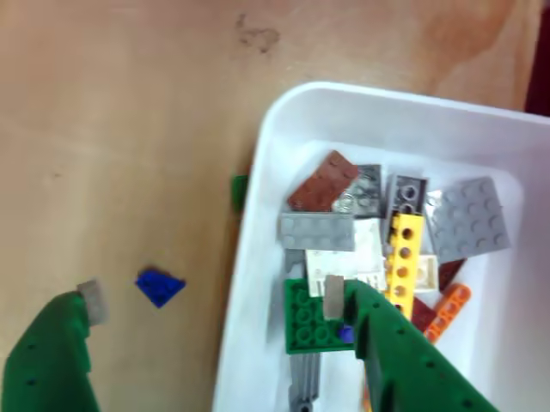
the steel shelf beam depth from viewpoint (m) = Not in the image.
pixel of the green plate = (305, 320)
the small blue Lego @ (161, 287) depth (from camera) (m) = 0.185
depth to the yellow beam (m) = 0.171
